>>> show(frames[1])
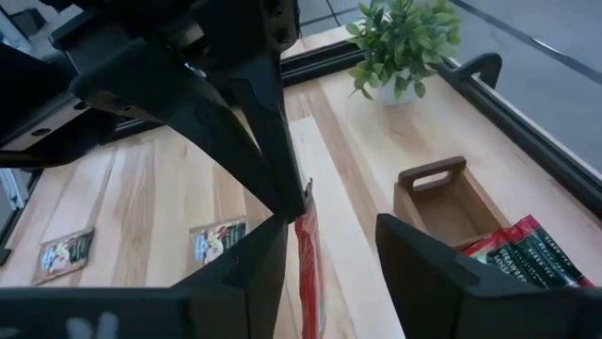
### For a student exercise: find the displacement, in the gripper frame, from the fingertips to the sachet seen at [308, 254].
left: 0.8 cm, down: 2.3 cm, forward: 1.3 cm

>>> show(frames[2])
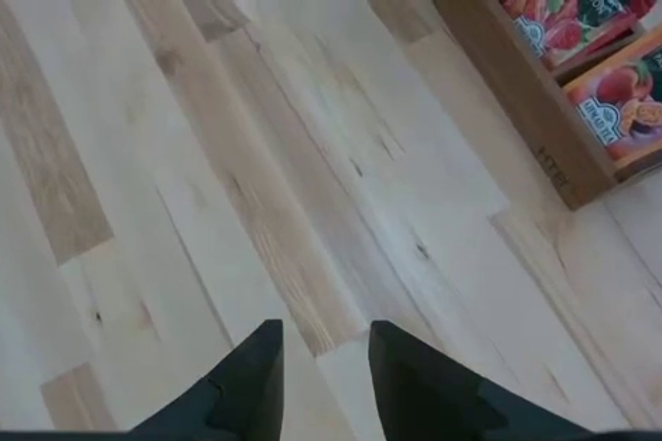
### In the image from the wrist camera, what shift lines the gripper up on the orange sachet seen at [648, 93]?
right: 20.8 cm, up: 5.2 cm

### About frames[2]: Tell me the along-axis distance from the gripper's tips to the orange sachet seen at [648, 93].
19.5 cm

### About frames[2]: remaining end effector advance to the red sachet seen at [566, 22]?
23.8 cm

